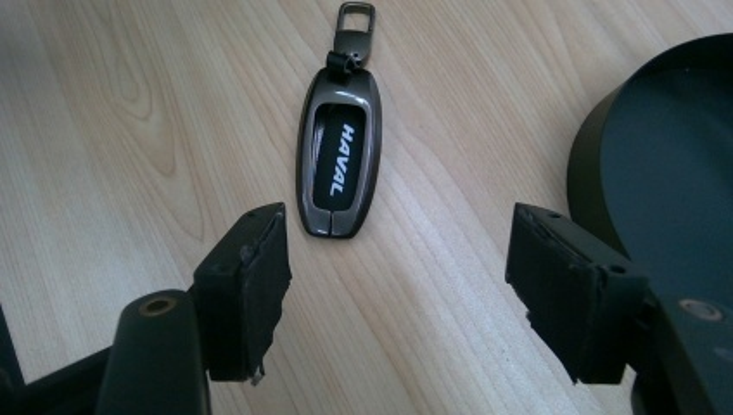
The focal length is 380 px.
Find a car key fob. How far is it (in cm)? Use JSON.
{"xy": [339, 140], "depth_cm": 18.6}
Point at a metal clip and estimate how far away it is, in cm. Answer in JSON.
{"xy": [351, 40], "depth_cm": 20.6}
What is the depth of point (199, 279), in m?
0.065
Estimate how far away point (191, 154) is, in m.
0.200
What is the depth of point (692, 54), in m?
0.193
